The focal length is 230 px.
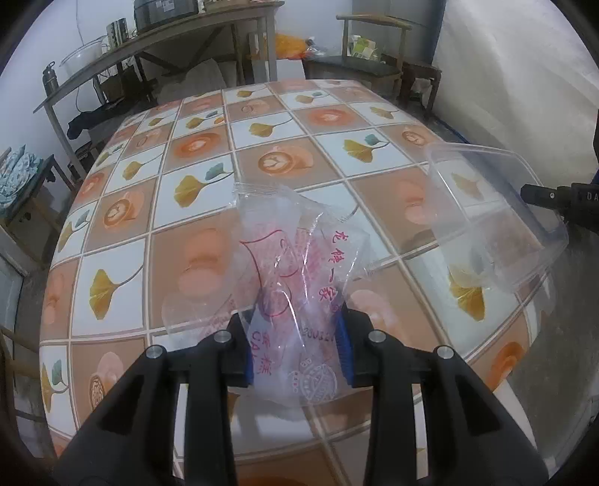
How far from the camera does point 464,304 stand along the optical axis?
0.480ft

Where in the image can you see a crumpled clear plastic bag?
(295, 270)

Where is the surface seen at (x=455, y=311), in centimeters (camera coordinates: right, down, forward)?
(12.1, 5.8, 14.4)

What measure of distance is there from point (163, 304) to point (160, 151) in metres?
0.252

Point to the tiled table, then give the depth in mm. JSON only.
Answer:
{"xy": [194, 209], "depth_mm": 211}

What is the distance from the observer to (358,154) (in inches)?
10.15

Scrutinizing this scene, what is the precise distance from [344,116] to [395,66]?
42.61 inches

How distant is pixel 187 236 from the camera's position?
0.192m

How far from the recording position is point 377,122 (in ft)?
1.029

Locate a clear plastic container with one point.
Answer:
[494, 217]

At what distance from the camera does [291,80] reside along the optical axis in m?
0.452

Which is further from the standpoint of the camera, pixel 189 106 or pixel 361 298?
pixel 189 106

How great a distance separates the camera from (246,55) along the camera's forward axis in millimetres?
1241

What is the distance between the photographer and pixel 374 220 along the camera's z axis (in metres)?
0.198

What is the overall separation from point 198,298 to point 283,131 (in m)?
0.244

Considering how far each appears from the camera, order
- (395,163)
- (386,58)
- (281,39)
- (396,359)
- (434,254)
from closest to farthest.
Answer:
(396,359) → (434,254) → (395,163) → (386,58) → (281,39)

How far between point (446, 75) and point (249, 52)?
4.861 feet

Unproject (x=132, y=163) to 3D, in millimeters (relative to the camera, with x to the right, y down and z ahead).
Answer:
(-265, -117, 278)

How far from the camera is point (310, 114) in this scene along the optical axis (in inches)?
12.96

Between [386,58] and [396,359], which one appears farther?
[386,58]
